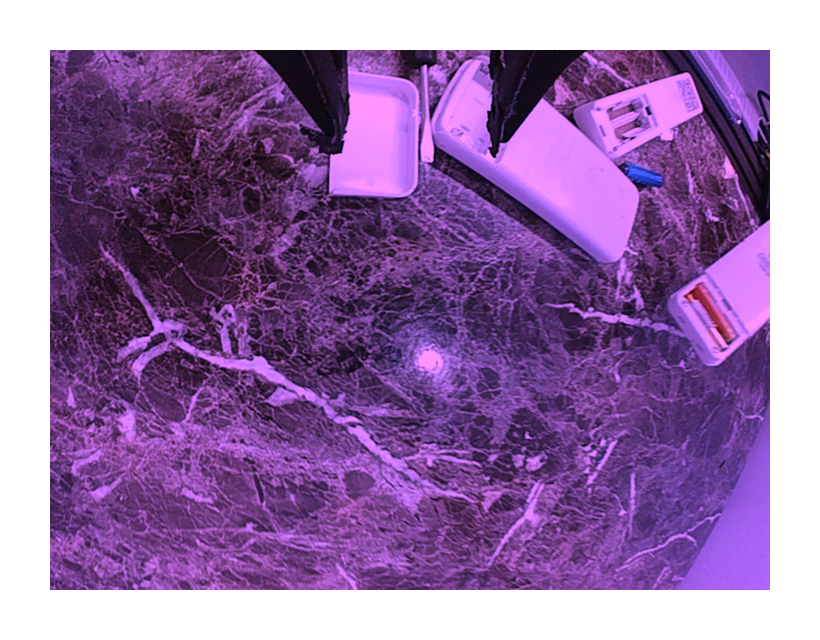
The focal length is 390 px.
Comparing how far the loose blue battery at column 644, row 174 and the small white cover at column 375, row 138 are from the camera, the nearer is the small white cover.
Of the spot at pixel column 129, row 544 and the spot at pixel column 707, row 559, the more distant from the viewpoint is the spot at pixel column 707, row 559.
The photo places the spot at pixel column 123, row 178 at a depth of twelve centimetres.
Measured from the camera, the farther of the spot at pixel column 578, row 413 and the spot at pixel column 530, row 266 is the spot at pixel column 578, row 413.
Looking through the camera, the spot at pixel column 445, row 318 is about eighteen centimetres away.
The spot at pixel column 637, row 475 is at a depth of twenty-eight centimetres.
